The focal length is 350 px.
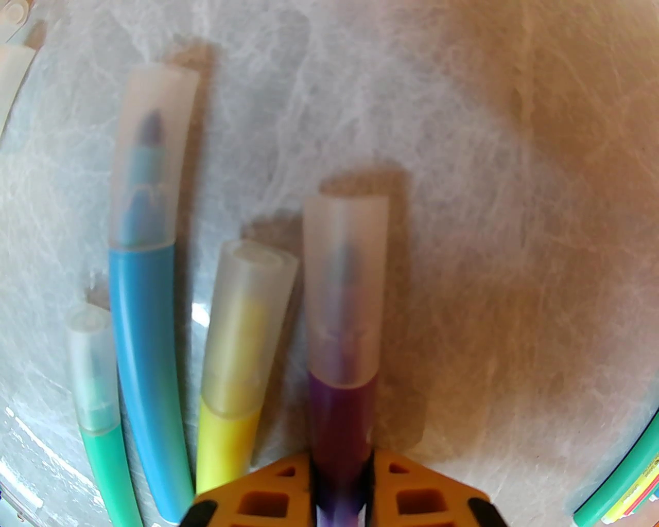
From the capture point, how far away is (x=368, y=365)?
0.231 ft

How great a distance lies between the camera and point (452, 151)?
2.53 inches

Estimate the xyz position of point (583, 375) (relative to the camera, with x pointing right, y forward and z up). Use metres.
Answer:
(0.079, 0.083, -0.029)

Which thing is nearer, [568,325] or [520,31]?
[520,31]

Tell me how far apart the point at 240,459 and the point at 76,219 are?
0.074m

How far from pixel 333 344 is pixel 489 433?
0.061 meters

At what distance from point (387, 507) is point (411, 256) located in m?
0.054

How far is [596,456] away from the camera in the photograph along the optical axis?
99 mm

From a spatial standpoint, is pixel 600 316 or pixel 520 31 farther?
pixel 600 316

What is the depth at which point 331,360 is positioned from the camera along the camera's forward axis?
0.068 meters

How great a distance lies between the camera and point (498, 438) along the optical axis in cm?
8.9

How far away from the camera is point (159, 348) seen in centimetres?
6.8

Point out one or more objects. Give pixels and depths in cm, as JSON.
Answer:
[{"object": "blue pen", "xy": [144, 360], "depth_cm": 6.6}, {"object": "purple pen", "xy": [341, 416], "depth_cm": 7.2}, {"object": "tabletop", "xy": [489, 206], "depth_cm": 6.8}, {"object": "green pen", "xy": [105, 463], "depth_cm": 8.1}, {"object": "yellow pen", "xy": [224, 442], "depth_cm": 7.3}]

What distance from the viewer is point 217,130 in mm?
63

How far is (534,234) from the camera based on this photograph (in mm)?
70

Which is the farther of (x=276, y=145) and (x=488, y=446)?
(x=488, y=446)

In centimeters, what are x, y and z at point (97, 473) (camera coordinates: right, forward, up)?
(-8.1, 8.2, -6.5)

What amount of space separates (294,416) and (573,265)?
0.082 m
